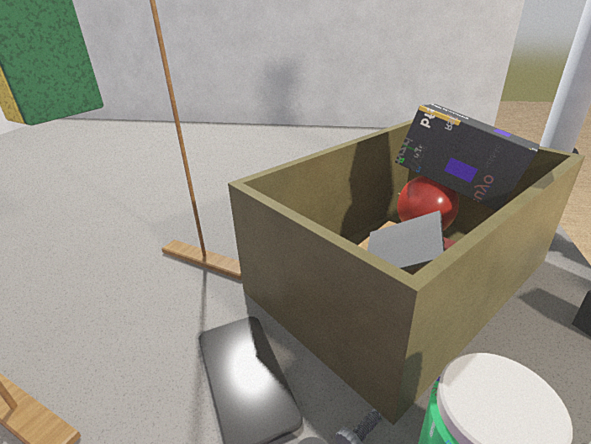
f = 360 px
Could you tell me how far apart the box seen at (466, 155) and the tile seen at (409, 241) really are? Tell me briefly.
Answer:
Somewhere around 4.9 inches.
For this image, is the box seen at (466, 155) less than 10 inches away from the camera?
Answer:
Nope
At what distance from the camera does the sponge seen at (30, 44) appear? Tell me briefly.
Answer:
About 11.1 inches from the camera.
